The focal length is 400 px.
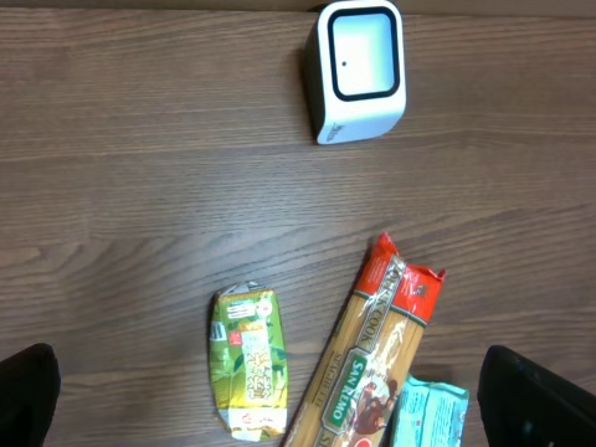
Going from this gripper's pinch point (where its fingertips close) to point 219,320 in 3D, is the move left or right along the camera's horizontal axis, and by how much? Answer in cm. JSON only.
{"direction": "left", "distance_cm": 6.5}

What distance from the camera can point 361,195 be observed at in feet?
1.513

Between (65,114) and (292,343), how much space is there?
332 mm

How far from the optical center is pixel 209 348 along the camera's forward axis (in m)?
0.394

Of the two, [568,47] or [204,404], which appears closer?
[204,404]

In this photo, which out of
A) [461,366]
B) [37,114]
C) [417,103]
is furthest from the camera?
[417,103]

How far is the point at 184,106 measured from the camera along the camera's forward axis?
16.77 inches

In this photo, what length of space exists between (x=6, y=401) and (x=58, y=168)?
37.3cm

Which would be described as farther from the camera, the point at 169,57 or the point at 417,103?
the point at 417,103

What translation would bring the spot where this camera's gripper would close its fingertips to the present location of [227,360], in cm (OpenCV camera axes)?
(-5.7, 9.4, 27.6)

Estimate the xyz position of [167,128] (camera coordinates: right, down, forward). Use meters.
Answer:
(-0.139, -0.101, 0.418)

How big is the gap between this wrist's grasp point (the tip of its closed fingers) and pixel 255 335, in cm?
28.7

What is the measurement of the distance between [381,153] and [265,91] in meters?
0.151

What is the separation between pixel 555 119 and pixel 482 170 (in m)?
0.135

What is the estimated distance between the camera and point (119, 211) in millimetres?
393

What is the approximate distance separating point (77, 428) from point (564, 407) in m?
0.411

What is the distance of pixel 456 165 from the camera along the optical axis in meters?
0.498

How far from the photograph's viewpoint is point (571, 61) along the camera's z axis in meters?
0.566

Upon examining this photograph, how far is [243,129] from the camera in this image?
1.439 ft

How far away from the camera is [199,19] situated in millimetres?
445

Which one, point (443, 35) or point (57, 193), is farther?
point (443, 35)

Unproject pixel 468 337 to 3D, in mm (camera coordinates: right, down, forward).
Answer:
(190, 128, 467)

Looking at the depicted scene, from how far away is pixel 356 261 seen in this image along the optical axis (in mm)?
448

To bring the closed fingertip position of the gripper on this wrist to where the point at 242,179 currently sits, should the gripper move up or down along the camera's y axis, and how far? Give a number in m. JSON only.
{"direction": "up", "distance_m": 0.081}

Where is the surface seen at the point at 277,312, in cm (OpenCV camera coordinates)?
(-2.0, 8.5, 38.6)

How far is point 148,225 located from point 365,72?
0.265 m

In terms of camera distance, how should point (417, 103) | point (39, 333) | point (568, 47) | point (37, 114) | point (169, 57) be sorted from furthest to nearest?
point (568, 47)
point (417, 103)
point (169, 57)
point (37, 114)
point (39, 333)
